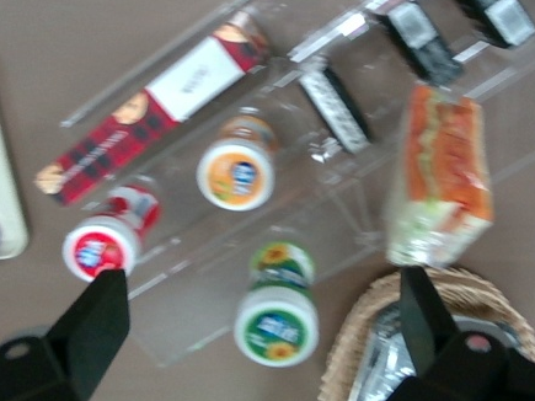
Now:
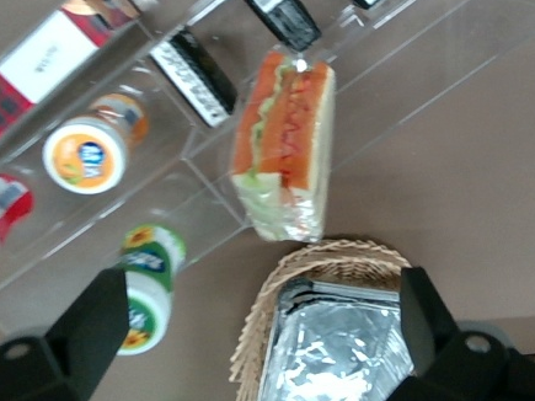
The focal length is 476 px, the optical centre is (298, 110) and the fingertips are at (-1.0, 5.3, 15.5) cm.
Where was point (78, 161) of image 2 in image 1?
[230, 179]
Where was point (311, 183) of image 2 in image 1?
[486, 214]
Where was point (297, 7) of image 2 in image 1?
[444, 45]
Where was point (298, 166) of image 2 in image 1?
[472, 196]
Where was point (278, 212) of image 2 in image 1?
[429, 238]
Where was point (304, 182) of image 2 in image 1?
[481, 212]
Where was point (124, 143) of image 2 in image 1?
[273, 164]
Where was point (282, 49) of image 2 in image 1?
[425, 83]
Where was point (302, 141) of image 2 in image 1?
[468, 172]
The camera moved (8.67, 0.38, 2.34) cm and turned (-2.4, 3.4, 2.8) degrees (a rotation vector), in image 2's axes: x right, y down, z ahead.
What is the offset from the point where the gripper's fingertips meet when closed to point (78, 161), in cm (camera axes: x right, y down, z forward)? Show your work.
Same point in image 1: (230, 179)
Lens distortion: small
Without the rotation = (230, 179) rotated by (2.4, -3.4, -2.8) degrees = (204, 163)
Disparity in x = 204 − 78 = 126 px
Pixels from centre = 204 − 298 = -94 px
Depth = (focal length × move right − pixels from centre × move ahead) / disparity = (476 × 8.67 − (-94) × 2.34) / 126 = (4126.92 − (-219.96)) / 126 = 4346.88 / 126 = 34.5 cm
Right of the camera ≈ -16.1 cm
Down from the camera ≈ 3.8 cm
Offset = (right, down, depth) − fingertips = (-16.1, 3.8, 34.5) − (-1.0, 5.3, 15.5) = (-15.1, -1.5, 19.0) cm
Between the fingers? no
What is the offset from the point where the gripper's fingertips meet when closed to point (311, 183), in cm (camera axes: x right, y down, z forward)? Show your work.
Same point in image 1: (486, 214)
Lens distortion: small
Without the rotation = (486, 214) rotated by (2.4, -3.4, -2.8) degrees = (457, 183)
Disparity in x = 457 − 311 = 146 px
Pixels from centre = 457 − 298 = 159 px
Depth = (focal length × move right − pixels from centre × move ahead) / disparity = (476 × 8.67 − 159 × 2.34) / 146 = (4126.92 − 372.06) / 146 = 3754.86 / 146 = 25.7 cm
Right of the camera = (x − centre x) × depth / focal length = (311 − 298) × 25.7 / 476 = 0.7 cm
Down from the camera = (y − centre y) × depth / focal length = (183 − 110) × 25.7 / 476 = 3.9 cm
Offset = (right, down, depth) − fingertips = (0.7, 3.9, 25.7) − (-1.0, 5.3, 15.5) = (1.7, -1.4, 10.2) cm
Between the fingers? no
